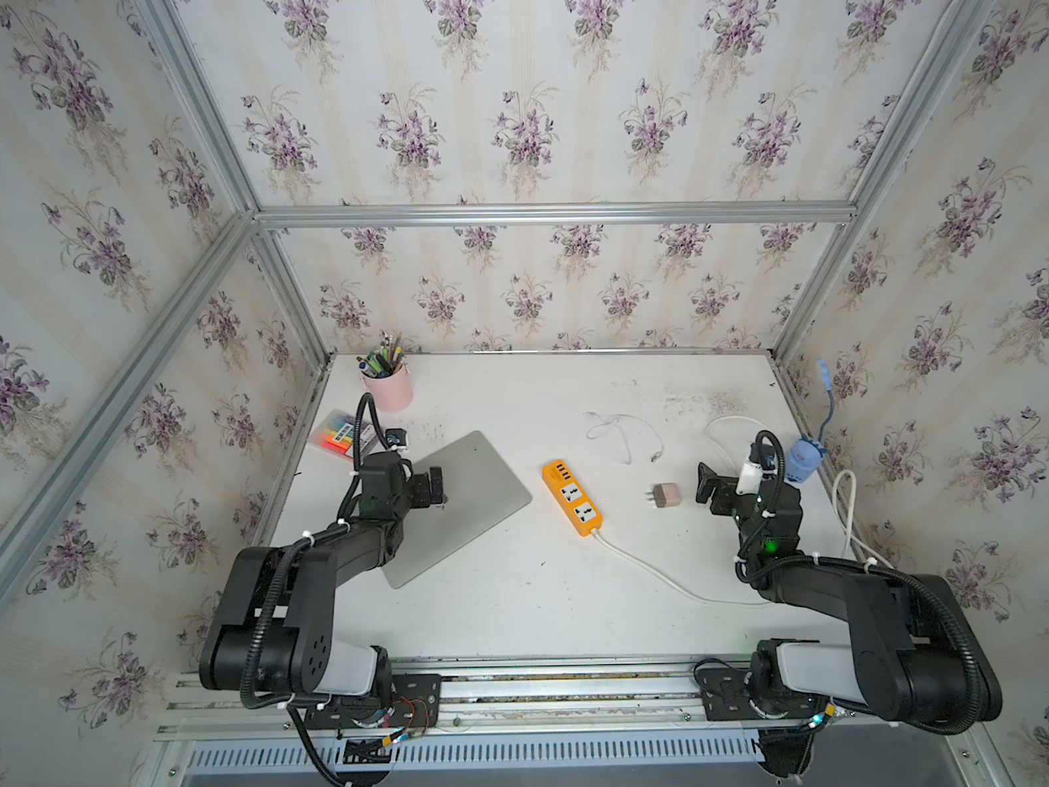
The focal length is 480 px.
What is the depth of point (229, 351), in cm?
90.7
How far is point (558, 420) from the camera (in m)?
1.091
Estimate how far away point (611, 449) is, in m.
1.041
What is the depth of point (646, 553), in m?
0.888
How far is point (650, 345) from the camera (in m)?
1.261
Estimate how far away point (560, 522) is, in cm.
93.4
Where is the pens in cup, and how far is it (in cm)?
(389, 358), 104.9 cm
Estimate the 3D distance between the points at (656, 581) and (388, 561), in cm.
46.1
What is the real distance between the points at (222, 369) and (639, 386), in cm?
86.6
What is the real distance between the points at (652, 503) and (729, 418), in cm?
29.8
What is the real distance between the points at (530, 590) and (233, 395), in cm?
66.6
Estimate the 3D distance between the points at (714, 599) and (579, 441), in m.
0.397
